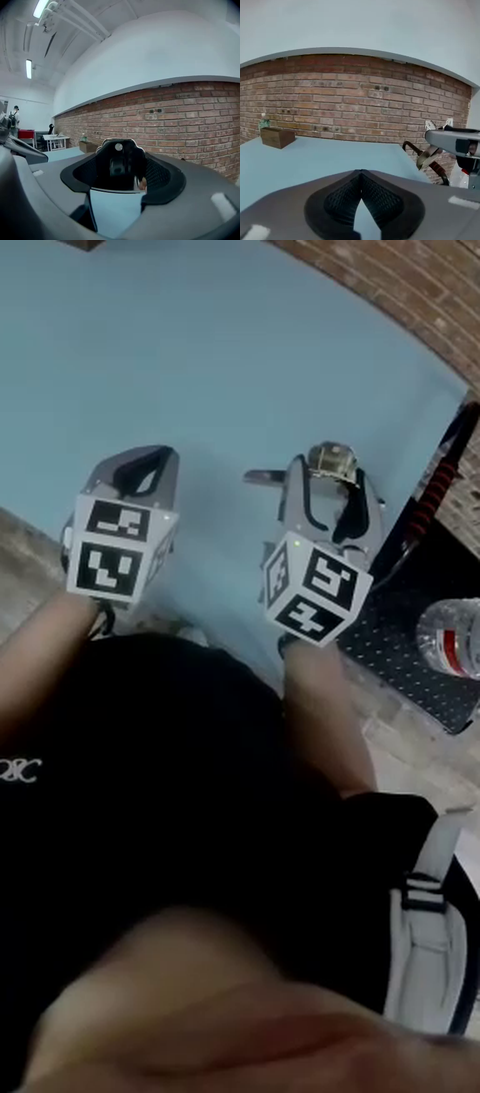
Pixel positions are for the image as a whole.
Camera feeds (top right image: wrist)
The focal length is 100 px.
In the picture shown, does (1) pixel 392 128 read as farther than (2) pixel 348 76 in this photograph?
Yes

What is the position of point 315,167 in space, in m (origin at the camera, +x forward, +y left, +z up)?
(0.420, 0.212, -0.227)

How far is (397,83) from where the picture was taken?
2.309 feet

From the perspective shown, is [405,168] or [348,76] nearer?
[405,168]

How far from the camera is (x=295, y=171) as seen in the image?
1.212 ft

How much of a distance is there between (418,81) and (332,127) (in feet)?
2.587

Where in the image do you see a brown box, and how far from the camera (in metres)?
(277,137), 0.492 metres

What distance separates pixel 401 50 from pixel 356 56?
32.0 centimetres

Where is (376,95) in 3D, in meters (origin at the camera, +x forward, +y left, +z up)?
(0.716, -0.121, 0.180)

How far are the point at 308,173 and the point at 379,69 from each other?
2.557ft

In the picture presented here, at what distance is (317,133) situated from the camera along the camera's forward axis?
0.753m

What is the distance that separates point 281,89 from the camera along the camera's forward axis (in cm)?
68.4

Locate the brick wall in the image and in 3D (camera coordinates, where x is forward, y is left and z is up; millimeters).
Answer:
(347, 98), at (715, 91, 155)

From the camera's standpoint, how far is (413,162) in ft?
1.698

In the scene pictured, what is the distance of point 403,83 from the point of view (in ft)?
2.308

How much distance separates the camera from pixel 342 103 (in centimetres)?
71.9

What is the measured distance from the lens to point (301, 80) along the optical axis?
2.228 feet

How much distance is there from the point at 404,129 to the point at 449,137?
69.8cm

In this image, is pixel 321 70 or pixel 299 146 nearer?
pixel 299 146
